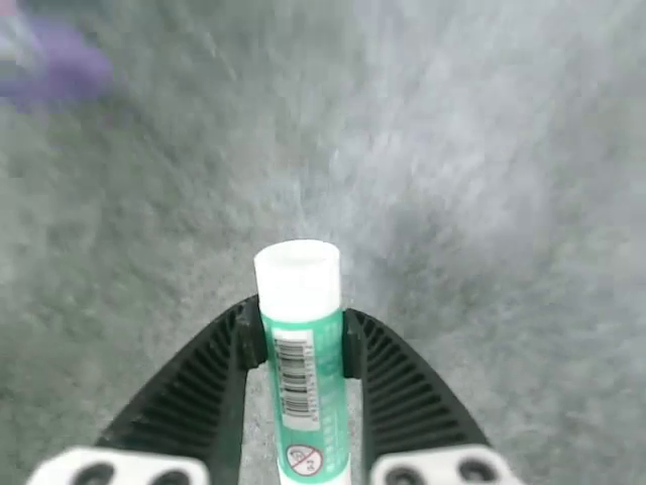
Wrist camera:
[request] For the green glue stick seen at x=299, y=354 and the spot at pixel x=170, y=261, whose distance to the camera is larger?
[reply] spot at pixel x=170, y=261
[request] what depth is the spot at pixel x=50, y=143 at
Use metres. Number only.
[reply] 0.188
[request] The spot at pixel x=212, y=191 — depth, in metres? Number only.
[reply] 0.192
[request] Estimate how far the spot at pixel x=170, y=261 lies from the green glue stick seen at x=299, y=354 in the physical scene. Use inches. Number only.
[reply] 3.9
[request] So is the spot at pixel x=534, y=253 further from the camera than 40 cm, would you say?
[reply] no
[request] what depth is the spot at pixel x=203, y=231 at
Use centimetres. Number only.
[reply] 19.2
